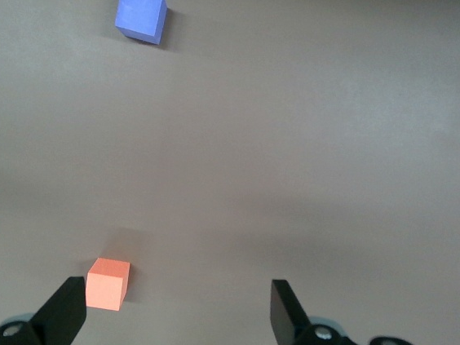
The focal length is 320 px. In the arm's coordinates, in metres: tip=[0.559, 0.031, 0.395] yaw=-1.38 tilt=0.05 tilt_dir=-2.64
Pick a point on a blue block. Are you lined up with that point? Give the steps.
Blue block: pixel (143, 7)
Spot straight below the gripper: (190, 167)
Gap right in the picture ≈ -0.062 m
Gap up in the picture ≈ 0.243 m
Picture right, in the arm's axes = (cos(yaw), sin(yaw)) = (cos(-1.38), sin(-1.38)) = (0.190, -0.982)
Picture up, in the arm's axes = (-sin(yaw), cos(yaw)) = (0.982, 0.190)
Move = gap right × picture right + gap up × picture up = -0.062 × (0.190, -0.982) + 0.243 × (0.982, 0.190) = (0.227, 0.107) m
Target = tip + move = (0.559, 0.031) + (0.227, 0.107) = (0.786, 0.138) m
Length of the move = √(0.227² + 0.107²) = 0.251 m
Lined up (within 0.02 m)? 0.251 ≥ 0.02, so no
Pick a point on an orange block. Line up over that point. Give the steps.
Orange block: pixel (106, 285)
Spot straight below the gripper: (190, 167)
Gap right in the picture ≈ -0.145 m
Gap up in the picture ≈ -0.192 m
Picture right, in the arm's axes = (cos(yaw), sin(yaw)) = (cos(-1.38), sin(-1.38)) = (0.190, -0.982)
Picture up, in the arm's axes = (-sin(yaw), cos(yaw)) = (0.982, 0.190)
Move = gap right × picture right + gap up × picture up = -0.145 × (0.190, -0.982) + (-0.192) × (0.982, 0.190) = (-0.216, 0.106) m
Target = tip + move = (0.559, 0.031) + (-0.216, 0.106) = (0.343, 0.137) m
Length of the move = √((-0.216)² + 0.106²) = 0.241 m
Lined up before moving (within 0.02 m)? 0.241 ≥ 0.02, so no
